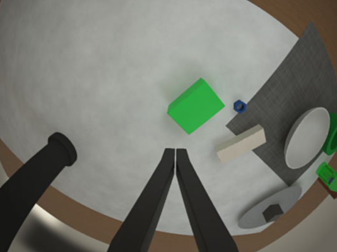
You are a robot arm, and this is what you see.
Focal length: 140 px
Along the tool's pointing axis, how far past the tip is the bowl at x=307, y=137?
11 centimetres forward.

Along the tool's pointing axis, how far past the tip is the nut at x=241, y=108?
11 centimetres forward.

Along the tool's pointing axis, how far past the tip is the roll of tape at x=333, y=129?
7 centimetres forward.

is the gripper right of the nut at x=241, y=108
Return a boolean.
false

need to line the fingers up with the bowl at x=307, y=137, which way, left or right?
The answer is right.

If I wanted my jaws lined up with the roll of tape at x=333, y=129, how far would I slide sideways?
39 centimetres to the right.

